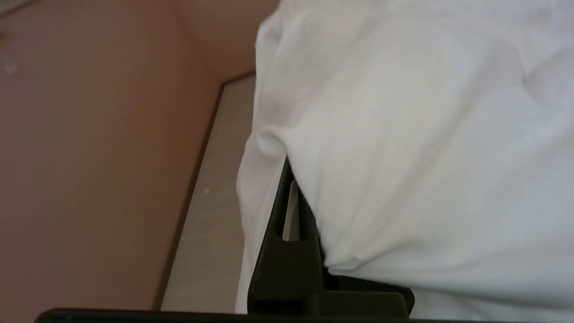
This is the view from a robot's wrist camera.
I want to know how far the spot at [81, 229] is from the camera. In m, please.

1.023 metres from the camera.

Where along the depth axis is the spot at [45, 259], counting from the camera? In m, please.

Roughly 0.897 metres.

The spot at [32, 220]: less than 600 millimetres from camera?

Nope.

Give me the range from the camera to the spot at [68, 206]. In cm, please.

100.0 centimetres from the camera.

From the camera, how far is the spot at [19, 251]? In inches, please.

About 33.0 inches.

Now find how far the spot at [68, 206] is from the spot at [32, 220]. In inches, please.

Roughly 4.7 inches in a straight line.

